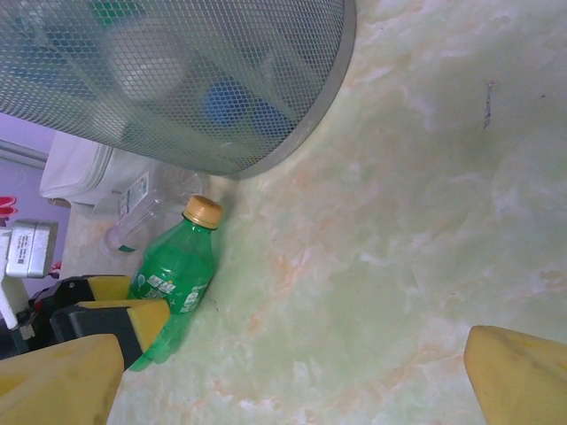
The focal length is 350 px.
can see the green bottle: YES
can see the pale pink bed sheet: NO
